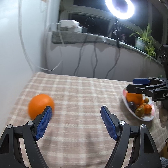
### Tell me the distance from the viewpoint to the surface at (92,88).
The camera sees the surface at (92,88) at a depth of 30.3 centimeters.

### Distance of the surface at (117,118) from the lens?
The surface at (117,118) has a depth from the camera of 8.5 centimeters.

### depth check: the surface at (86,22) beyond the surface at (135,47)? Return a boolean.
true

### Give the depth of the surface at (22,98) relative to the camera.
The distance between the lens and the surface at (22,98) is 20.0 centimeters.

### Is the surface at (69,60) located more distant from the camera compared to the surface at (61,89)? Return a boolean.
true

